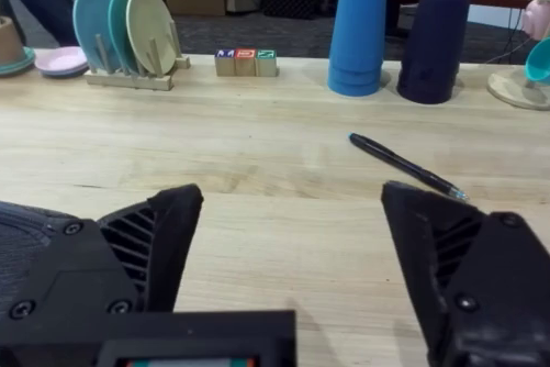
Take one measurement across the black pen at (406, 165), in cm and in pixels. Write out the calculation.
True size ~ 14.4 cm
Opposite edges: (349, 135), (468, 199)
Apparent size = sqrt((468 - 349)**2 + (199 - 135)**2) = 135 px
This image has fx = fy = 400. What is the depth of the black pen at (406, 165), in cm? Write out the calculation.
Depth = focal length * true size / apparent size = 400 * 14.4 / 135 = 42.7 cm
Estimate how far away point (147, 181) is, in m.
0.420
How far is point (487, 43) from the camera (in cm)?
250.9
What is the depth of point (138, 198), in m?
0.401
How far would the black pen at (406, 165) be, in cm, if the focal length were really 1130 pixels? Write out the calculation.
Depth = focal length * true size / apparent size = 1130 * 14.4 / 135 = 120.5 cm
